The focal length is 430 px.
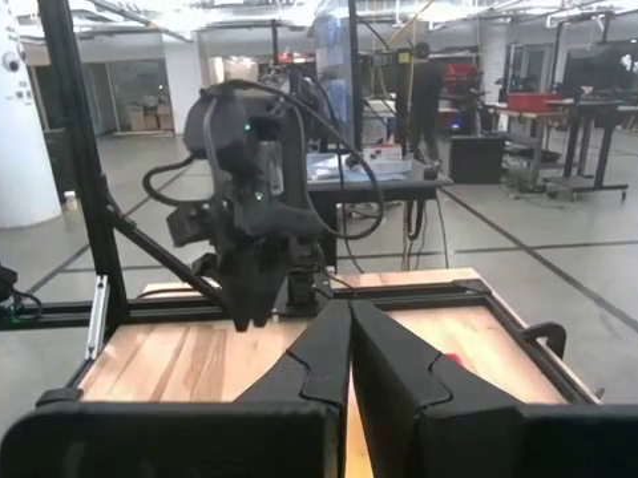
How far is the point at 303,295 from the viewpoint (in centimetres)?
83.9

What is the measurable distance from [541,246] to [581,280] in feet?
1.79

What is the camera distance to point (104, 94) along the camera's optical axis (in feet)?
13.60

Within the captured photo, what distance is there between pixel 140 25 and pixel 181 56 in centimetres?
44.8

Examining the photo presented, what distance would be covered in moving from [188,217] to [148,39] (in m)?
4.31

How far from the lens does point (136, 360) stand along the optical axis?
0.72 metres

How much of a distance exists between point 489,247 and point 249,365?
9.095 ft

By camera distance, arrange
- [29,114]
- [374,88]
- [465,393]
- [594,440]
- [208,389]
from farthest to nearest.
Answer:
[29,114] → [374,88] → [208,389] → [465,393] → [594,440]

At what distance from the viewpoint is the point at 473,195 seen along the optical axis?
170.15 inches

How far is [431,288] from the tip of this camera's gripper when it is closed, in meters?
0.83

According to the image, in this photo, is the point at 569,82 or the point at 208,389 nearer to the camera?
the point at 208,389

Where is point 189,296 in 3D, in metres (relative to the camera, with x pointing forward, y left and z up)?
(0.879, 0.267, -0.119)

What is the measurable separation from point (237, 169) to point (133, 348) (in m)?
0.49

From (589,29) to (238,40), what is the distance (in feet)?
10.92

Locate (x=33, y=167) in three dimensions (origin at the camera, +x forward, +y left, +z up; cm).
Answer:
(333.2, 225.8, 56.3)

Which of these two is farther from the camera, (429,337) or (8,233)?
(8,233)

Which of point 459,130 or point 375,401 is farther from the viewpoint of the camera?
point 459,130

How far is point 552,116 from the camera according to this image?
13.160ft

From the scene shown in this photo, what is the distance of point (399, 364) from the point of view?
0.07 metres

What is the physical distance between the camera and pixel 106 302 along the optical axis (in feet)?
2.59

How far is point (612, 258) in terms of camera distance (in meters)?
2.90

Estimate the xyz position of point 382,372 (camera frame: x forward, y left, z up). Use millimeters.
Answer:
(76, -11, -23)

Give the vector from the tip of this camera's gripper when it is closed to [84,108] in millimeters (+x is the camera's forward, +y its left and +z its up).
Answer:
(595, 398, 237)

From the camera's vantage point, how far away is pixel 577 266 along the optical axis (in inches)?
110.00

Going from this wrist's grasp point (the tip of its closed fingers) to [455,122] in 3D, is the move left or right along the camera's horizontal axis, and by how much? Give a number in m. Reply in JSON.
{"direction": "right", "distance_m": 1.332}

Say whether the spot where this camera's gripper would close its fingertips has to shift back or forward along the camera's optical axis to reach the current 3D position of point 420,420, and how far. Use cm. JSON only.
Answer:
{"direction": "back", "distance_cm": 5.0}

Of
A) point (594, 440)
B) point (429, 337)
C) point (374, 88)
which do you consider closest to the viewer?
point (594, 440)
